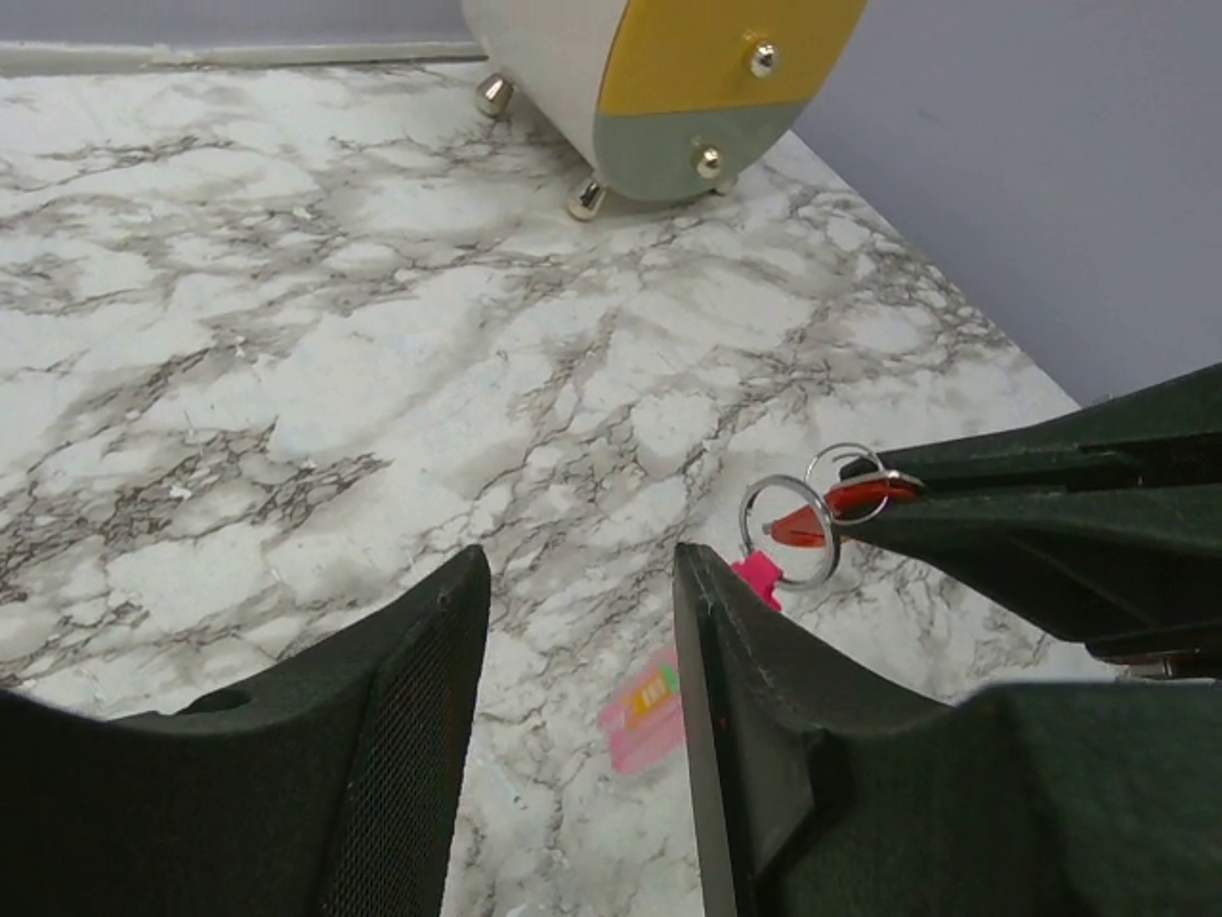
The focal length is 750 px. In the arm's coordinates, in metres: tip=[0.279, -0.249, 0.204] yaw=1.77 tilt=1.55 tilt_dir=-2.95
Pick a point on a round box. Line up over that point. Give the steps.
Round box: at (650, 86)
Where the gripper would land: (436, 805)
Error right in the picture ≈ 0.056 m
Error up in the picture ≈ 0.383 m
Picture right, in the arm's axes = (cos(yaw), sin(yaw)) = (cos(1.77), sin(1.77)) = (-0.198, 0.980)
Picture up, in the arm's axes = (-sin(yaw), cos(yaw)) = (-0.980, -0.198)
Move = error right × picture right + error up × picture up = 0.056 × (-0.198, 0.980) + 0.383 × (-0.980, -0.198) = (-0.386, -0.021) m
New position = tip + move = (0.279, -0.249) + (-0.386, -0.021) = (-0.107, -0.270) m
Length of the move = √((-0.386)² + (-0.021)²) = 0.387 m
Lined up before the move (within 0.02 m)? 0.387 ≥ 0.02, so no
